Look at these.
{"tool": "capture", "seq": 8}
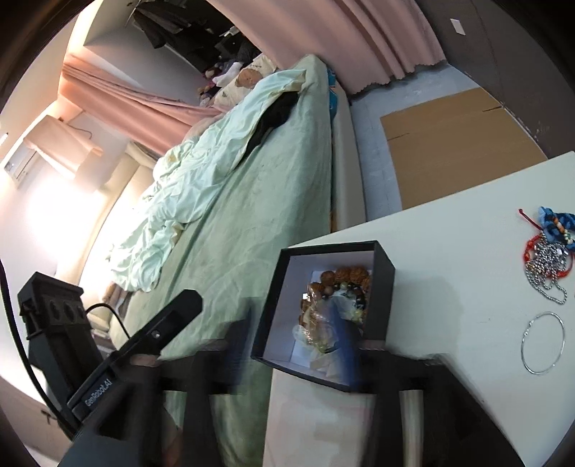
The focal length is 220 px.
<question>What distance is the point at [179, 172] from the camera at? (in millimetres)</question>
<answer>1071 mm</answer>
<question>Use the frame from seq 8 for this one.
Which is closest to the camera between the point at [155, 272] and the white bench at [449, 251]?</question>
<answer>the white bench at [449, 251]</answer>
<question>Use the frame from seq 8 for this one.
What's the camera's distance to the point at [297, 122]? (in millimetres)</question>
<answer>541 mm</answer>
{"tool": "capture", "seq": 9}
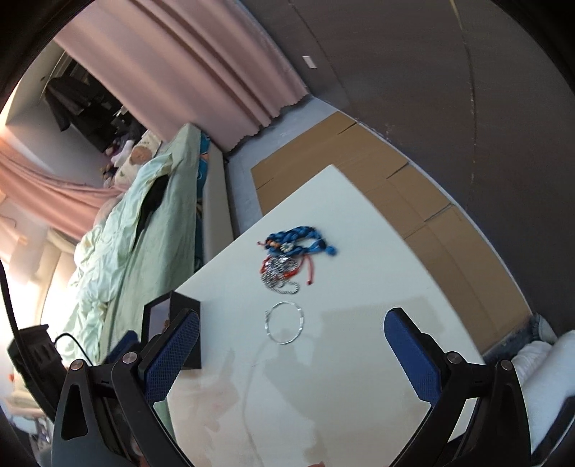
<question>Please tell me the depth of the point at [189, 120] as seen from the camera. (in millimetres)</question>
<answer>1264 mm</answer>
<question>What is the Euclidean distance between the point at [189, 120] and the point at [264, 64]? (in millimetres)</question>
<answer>650 mm</answer>
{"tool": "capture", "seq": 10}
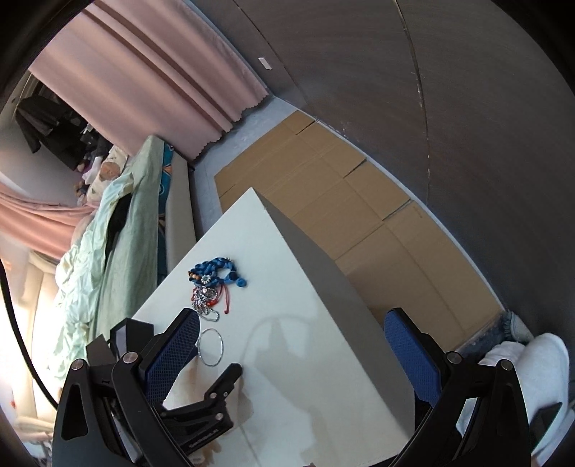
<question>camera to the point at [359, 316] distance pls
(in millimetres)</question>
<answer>309 mm</answer>
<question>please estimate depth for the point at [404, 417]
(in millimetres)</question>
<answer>135 mm</answer>
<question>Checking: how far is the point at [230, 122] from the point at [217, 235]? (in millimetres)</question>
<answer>1421 mm</answer>
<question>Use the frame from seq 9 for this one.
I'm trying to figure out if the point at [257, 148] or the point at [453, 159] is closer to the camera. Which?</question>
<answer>the point at [453, 159]</answer>
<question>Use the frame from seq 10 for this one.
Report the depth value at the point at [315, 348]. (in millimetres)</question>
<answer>184 mm</answer>
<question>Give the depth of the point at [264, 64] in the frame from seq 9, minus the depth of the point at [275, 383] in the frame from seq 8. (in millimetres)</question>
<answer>858 mm</answer>
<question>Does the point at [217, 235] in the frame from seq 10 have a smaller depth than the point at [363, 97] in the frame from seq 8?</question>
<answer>yes</answer>
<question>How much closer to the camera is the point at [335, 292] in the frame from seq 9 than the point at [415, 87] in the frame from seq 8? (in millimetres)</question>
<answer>694 mm</answer>
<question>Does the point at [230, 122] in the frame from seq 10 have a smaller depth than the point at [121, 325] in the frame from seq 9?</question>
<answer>no</answer>
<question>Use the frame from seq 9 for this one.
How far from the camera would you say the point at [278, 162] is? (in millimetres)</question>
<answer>1211 mm</answer>
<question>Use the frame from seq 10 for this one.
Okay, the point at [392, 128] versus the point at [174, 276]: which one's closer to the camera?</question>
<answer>the point at [174, 276]</answer>
